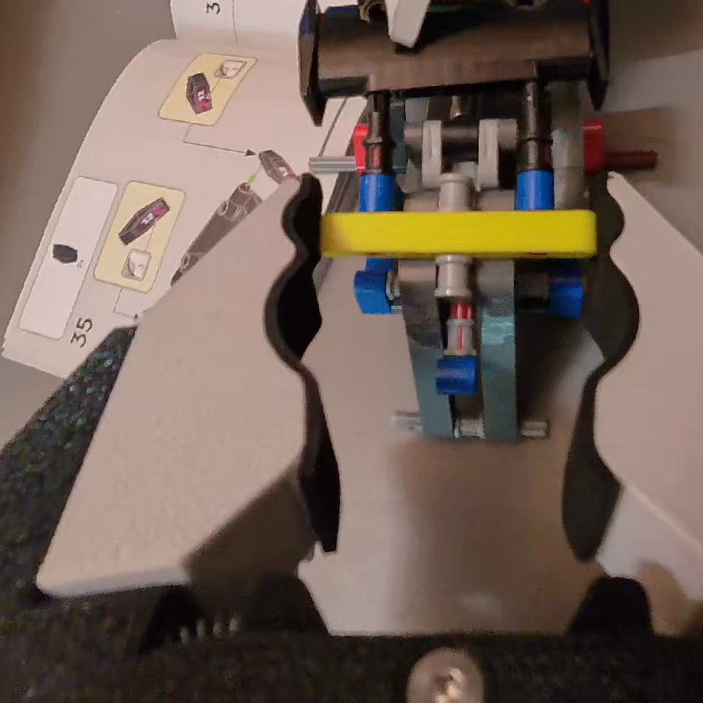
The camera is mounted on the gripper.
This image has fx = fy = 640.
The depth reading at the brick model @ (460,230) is 120 mm.
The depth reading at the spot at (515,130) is 123 mm.
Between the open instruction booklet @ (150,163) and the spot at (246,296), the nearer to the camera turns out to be the spot at (246,296).
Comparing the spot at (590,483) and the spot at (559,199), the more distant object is the spot at (559,199).
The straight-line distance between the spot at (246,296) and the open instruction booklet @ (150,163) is 146 mm.
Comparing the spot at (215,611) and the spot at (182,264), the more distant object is the spot at (182,264).
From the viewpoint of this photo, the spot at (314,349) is 195 mm away.
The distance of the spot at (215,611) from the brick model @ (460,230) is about 76 mm.
